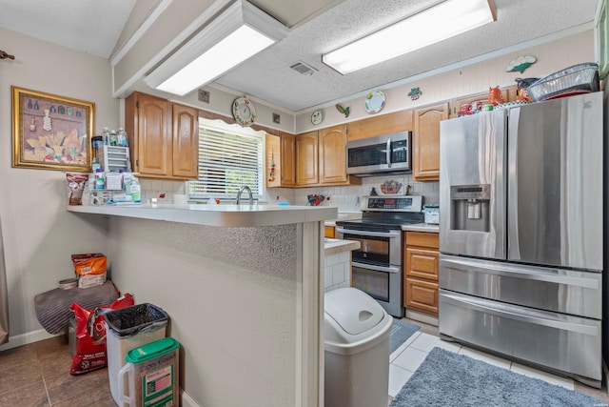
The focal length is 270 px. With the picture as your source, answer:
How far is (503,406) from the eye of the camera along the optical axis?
158 cm

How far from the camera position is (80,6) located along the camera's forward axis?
2184mm

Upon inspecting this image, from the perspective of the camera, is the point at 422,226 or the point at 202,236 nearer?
the point at 202,236

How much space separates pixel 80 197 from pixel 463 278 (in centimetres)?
333

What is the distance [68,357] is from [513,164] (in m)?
3.62

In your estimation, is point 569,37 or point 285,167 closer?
point 569,37

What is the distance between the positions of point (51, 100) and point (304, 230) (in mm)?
2786

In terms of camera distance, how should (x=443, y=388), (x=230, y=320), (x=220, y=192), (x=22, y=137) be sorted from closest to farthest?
(x=230, y=320)
(x=443, y=388)
(x=22, y=137)
(x=220, y=192)

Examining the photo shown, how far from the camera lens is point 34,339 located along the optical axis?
7.50 ft

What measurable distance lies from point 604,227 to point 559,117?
0.79m

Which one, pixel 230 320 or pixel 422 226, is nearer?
pixel 230 320

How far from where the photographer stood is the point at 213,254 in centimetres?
133

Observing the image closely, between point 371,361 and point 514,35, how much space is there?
9.31 ft

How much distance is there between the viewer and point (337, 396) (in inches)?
42.9

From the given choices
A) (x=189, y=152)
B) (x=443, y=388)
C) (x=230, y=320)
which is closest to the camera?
(x=230, y=320)

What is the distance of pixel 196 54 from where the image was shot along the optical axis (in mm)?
1922

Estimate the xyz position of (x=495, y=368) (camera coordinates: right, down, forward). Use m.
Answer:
(1.37, 1.18, 1.96)

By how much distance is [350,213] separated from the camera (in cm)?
385

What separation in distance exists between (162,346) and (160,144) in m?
1.99

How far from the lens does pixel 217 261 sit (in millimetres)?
1309

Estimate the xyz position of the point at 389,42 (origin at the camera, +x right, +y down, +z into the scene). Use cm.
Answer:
(70, -133, 225)

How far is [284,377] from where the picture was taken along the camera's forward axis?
1.00 m

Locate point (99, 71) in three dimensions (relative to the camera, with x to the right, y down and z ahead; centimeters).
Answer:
(-197, -126, 262)
